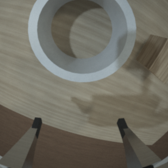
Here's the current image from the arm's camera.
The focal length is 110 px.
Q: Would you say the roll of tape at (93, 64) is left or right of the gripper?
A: right
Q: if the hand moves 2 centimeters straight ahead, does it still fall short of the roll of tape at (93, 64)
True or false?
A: True.
